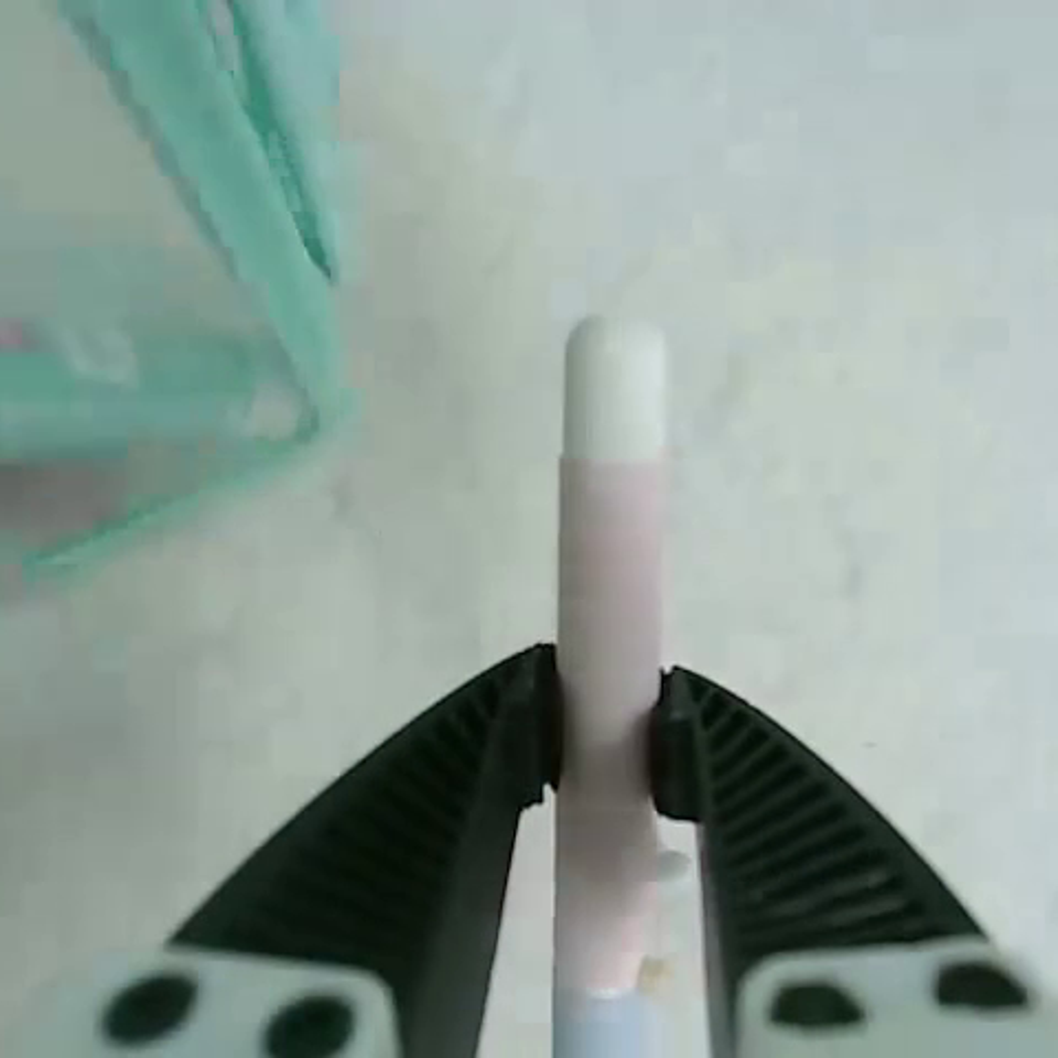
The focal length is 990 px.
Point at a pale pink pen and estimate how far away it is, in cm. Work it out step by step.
Location: (616, 510)
Edges: (560, 687), (659, 688)
Size in pixels = √((659 − 560)² + (688 − 687)²) = 99 px
Actual size ≈ 1.3 cm
Distance = focal length × actual size ÷ size in pixels = 990 × 1.3 ÷ 99 = 13.0 cm
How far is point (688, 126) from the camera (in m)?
0.228
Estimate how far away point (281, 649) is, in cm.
21.1
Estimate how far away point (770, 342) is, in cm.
23.0
